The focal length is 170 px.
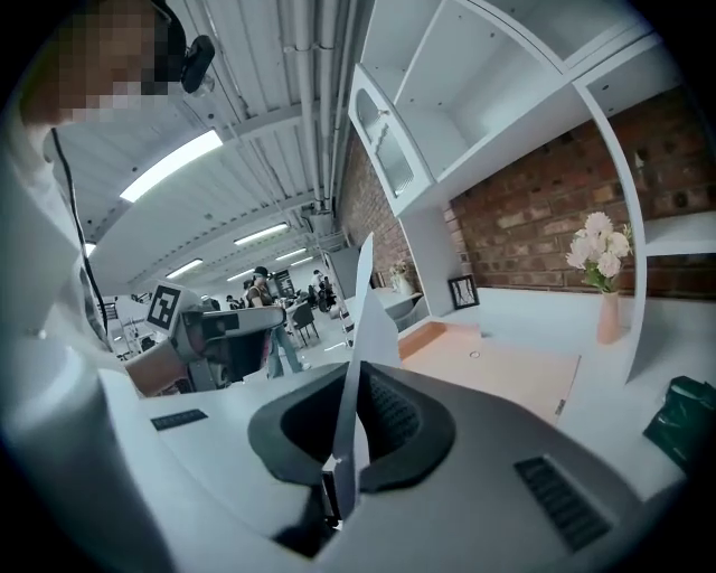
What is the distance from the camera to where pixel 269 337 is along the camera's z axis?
22.1cm

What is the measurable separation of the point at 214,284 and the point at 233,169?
3.42 metres

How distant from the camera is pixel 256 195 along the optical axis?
8.315ft

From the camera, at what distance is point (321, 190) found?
2680 mm

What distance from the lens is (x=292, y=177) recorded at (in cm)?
247.9

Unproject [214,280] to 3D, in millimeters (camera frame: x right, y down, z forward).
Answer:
(-3911, -65, 3786)

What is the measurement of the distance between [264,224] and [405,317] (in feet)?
11.92

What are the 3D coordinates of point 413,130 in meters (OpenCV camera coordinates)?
(0.177, -0.487, 0.415)

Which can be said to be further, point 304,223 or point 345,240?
point 304,223

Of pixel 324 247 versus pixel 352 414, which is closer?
pixel 352 414

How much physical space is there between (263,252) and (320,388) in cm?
459.2

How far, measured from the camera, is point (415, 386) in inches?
2.82

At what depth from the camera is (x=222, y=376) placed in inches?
6.66

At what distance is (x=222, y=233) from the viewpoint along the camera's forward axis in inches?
112.37

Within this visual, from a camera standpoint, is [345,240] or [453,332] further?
[345,240]

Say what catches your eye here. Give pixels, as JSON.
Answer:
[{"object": "sheet", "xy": [364, 337]}]

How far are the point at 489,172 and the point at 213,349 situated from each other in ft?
2.60

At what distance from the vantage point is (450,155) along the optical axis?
17.22 inches
